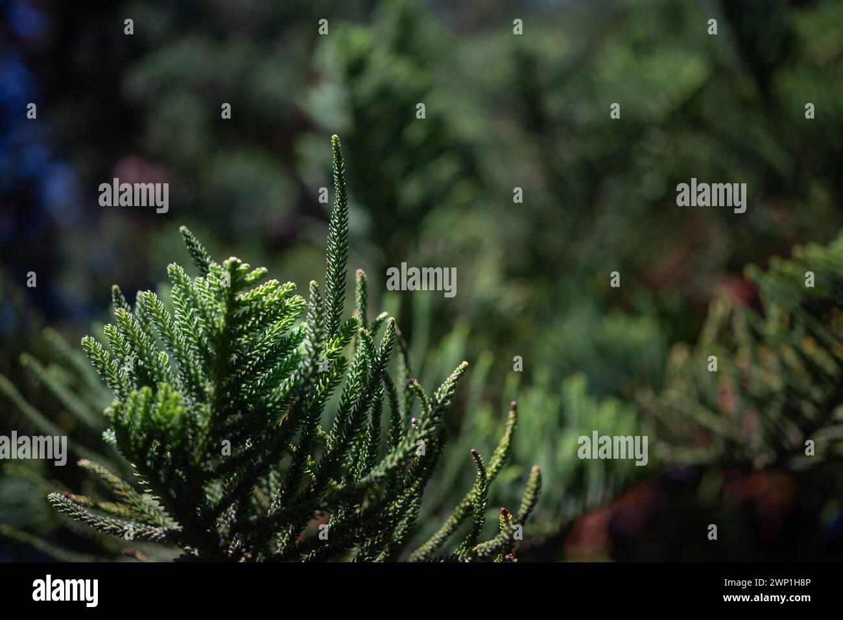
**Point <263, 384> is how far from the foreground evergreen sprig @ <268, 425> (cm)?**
Approx. 2.2 cm

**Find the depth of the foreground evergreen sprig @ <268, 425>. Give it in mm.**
Approx. 465 mm

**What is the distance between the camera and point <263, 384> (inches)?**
Approx. 18.2 in

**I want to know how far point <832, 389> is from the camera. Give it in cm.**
Approx. 61.1 cm

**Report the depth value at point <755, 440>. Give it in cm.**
Approx. 67.6 cm

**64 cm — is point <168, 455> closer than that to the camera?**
Yes

